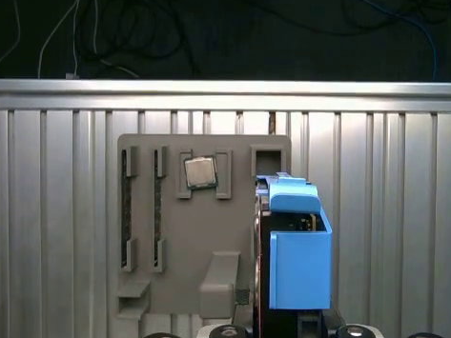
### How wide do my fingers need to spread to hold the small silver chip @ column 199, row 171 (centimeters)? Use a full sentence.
Side to side, the width of the small silver chip @ column 199, row 171 is about 3.4 cm.

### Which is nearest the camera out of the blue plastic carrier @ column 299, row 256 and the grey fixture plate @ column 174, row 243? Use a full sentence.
Comparing how far the blue plastic carrier @ column 299, row 256 and the grey fixture plate @ column 174, row 243 are from the camera, the nearer is the blue plastic carrier.

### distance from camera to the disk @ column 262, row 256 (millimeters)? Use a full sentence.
The estimated depth of the disk @ column 262, row 256 from the camera is 119 mm.

